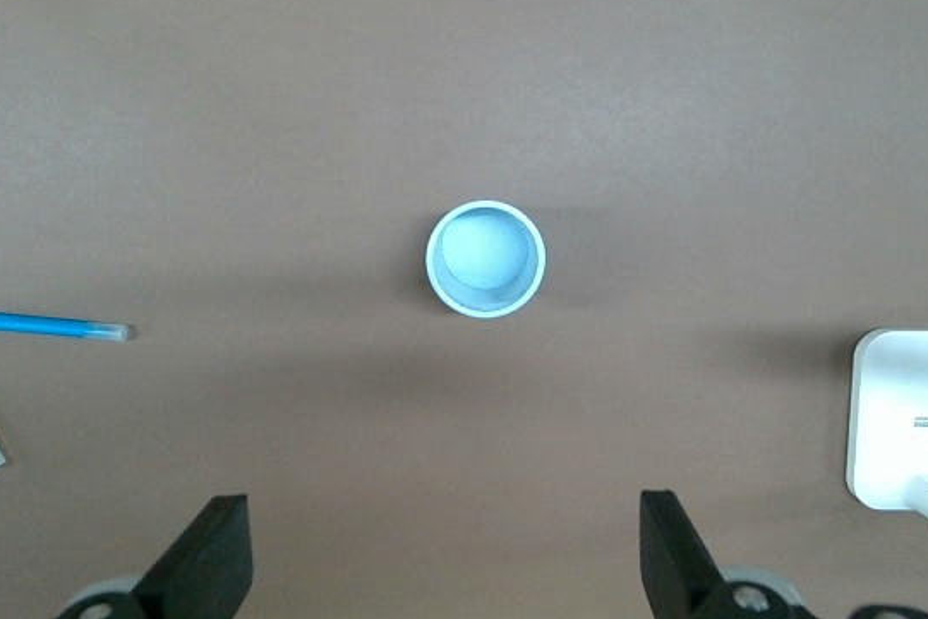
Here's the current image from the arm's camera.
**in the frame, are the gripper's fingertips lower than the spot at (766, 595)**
No

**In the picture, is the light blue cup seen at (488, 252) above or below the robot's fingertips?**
Above

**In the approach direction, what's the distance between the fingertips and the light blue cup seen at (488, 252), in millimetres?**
431 mm

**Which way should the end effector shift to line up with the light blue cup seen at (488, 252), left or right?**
Right

